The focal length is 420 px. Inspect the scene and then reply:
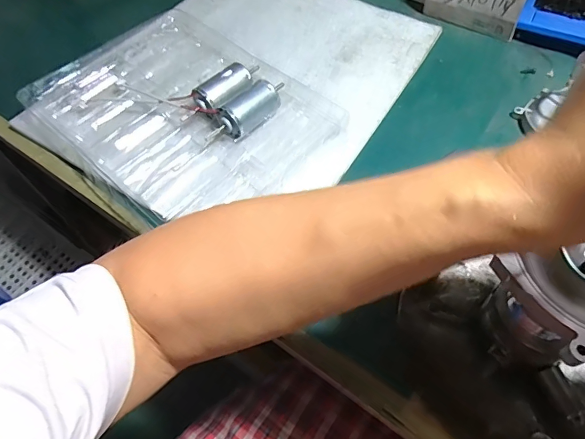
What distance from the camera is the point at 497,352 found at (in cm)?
33.6

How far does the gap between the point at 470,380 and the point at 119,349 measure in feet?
0.930

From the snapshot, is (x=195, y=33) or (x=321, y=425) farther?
(x=195, y=33)

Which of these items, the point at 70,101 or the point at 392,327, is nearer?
the point at 392,327

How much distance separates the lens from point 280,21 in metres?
0.640

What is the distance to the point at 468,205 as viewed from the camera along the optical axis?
159 mm

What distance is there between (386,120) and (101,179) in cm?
34.8

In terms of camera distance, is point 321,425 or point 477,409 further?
point 321,425

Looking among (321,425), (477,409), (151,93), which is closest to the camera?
(477,409)

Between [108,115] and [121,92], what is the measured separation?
42 millimetres

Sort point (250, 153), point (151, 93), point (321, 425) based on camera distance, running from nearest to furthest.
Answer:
point (321, 425), point (250, 153), point (151, 93)

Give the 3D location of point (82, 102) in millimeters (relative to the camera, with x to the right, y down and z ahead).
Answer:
(-282, -158, 570)

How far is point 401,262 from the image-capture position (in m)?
0.181

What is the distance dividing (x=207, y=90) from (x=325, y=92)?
15.0cm

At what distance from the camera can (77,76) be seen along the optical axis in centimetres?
60.0

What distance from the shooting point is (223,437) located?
45.0 centimetres

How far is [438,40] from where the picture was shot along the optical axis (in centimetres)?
59.1

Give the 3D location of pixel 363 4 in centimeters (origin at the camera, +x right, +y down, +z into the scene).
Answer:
(11.6, -34.7, 65.5)

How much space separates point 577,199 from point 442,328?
257 mm

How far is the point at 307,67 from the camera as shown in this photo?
22.44 inches

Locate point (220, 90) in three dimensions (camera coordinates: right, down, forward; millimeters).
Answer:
(-89, -161, 520)

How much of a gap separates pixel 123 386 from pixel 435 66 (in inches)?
21.33

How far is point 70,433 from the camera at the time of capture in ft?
0.628
